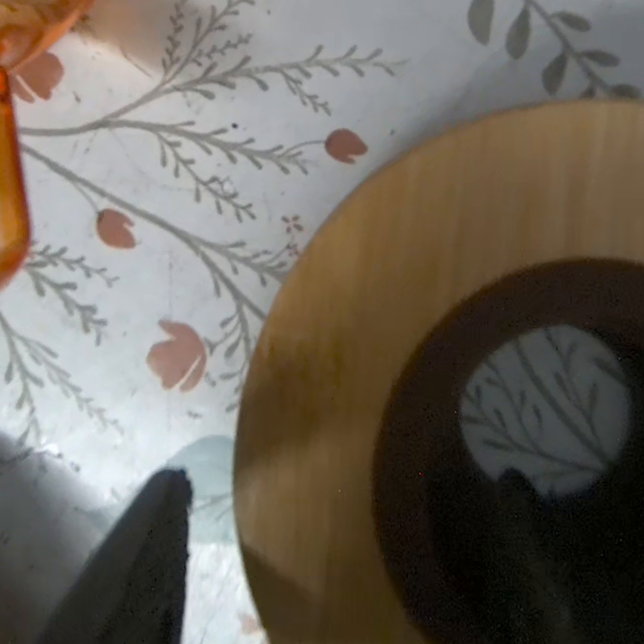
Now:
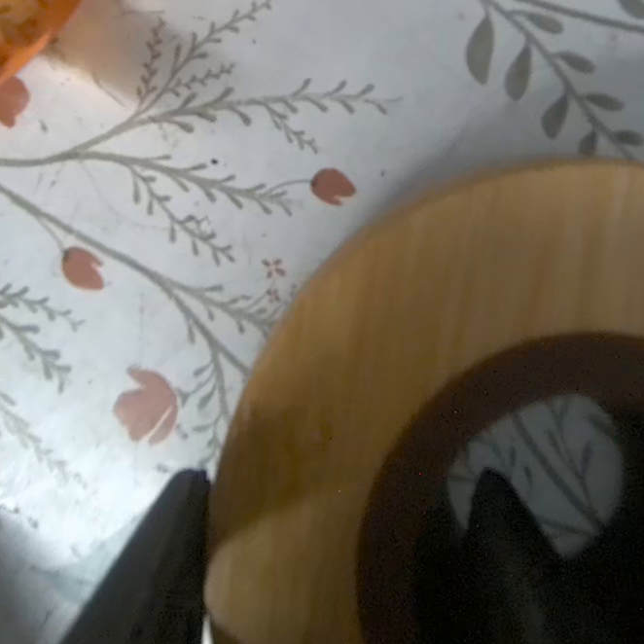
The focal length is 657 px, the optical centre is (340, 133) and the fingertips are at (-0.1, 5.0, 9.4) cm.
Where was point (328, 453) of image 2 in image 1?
[341, 382]
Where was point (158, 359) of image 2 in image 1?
[186, 312]
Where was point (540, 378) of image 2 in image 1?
[536, 304]
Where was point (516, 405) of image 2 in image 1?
[516, 331]
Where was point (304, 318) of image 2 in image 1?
[313, 260]
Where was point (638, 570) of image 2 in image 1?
out of view
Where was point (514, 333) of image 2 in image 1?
[508, 262]
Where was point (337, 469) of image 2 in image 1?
[350, 396]
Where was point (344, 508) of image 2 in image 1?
[359, 432]
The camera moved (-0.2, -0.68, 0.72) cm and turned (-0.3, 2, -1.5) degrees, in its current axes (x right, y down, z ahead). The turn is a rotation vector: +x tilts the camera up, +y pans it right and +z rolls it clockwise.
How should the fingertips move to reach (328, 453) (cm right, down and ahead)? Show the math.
In image 1: (341, 382)
Lens distortion: small
Corrected for the turn = (341, 382) rotated by (0.3, -2, 1.5) degrees = (312, 378)
Disparity in y = 378 - 453 = -75 px
Pixels from centre = 378 - 133 = 245 px
Depth = (focal length × move down - pixels from centre × move ahead) / disparity = (657 × (-0.68) - 245 × 0.72) / (-75) = (-446.76 - 176.4) / (-75) = -623.16 / (-75) = 8.3 cm
Right of the camera ≈ -0.2 cm
Down from the camera ≈ 3.8 cm
From the fingertips = (right, down, depth) - fingertips = (-0.2, 3.8, 8.3) - (-0.1, 5.0, 9.4) = (-0.1, -1.2, -1.1) cm
Would the fingertips close on that exact spot? maybe
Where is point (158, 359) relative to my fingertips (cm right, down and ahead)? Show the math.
In image 1: (186, 312)
Lens distortion: small
Corrected for the turn = (186, 312) rotated by (0.3, -2, 1.5) degrees = (157, 305)
Disparity in y = 305 - 359 = -54 px
Pixels from centre = 305 - 133 = 172 px
Depth = (focal length × move down - pixels from centre × move ahead) / disparity = (657 × (-0.68) - 172 × 0.72) / (-54) = (-446.76 - 123.84) / (-54) = -570.6 / (-54) = 10.6 cm
Right of the camera ≈ -2.9 cm
Down from the camera ≈ 3.4 cm
From the fingertips = (right, down, depth) - fingertips = (-2.9, 3.4, 10.6) - (-0.1, 5.0, 9.4) = (-2.8, -1.6, 1.2) cm
Would the fingertips close on that exact spot? no
